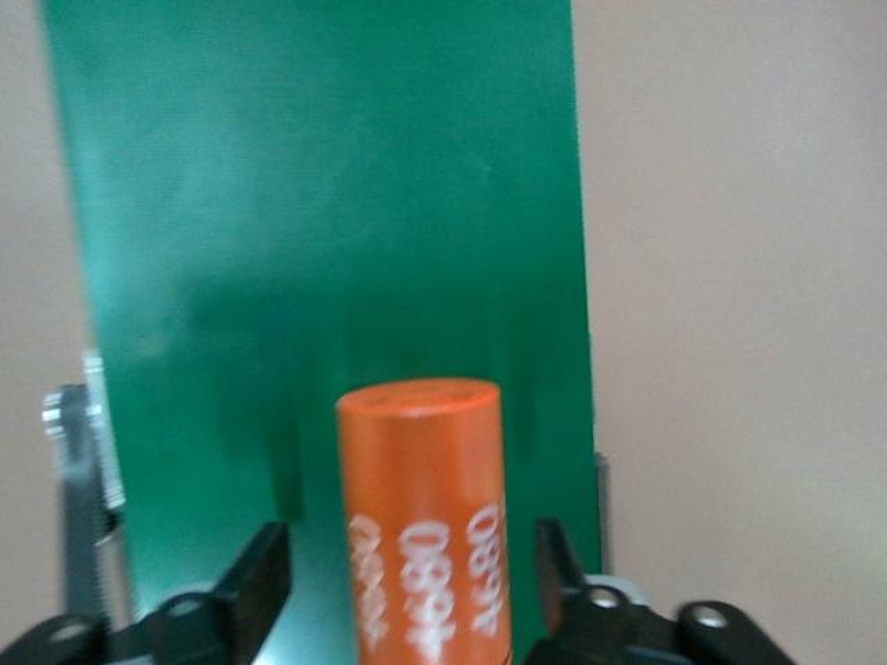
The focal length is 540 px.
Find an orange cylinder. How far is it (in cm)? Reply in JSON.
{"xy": [419, 520], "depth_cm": 12.5}
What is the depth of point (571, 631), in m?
0.097
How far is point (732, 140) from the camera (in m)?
0.268
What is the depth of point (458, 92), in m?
0.162
